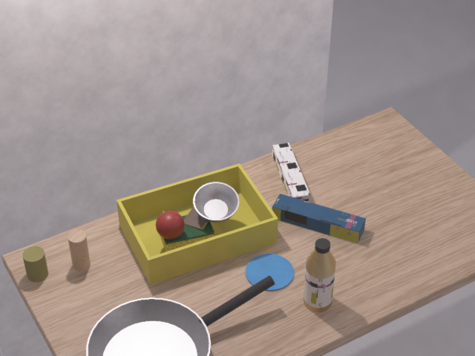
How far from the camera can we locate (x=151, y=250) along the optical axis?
2.052 metres

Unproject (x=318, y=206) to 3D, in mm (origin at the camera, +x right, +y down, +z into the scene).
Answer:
(182, 64, 2107)

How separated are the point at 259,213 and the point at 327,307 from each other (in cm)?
29.4

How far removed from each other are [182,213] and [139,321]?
32.8 centimetres

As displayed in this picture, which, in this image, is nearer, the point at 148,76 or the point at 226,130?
the point at 148,76

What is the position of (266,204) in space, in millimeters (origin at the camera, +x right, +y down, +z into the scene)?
(65, 58, 2057)

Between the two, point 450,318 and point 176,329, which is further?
point 450,318

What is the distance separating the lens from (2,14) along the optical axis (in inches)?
80.31

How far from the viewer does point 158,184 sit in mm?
2607

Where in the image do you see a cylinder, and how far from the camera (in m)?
(35, 264), 1.950 m

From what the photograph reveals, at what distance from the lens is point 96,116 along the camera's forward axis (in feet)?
7.695

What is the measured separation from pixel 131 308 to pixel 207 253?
211 millimetres

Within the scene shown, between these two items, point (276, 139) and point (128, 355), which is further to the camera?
point (276, 139)

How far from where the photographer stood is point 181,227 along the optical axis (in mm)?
1998

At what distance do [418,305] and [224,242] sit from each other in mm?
431

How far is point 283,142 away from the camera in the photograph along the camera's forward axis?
9.108ft

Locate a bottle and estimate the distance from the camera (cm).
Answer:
(319,277), 185.5 cm

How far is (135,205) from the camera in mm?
2092

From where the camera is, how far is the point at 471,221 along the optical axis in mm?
2125
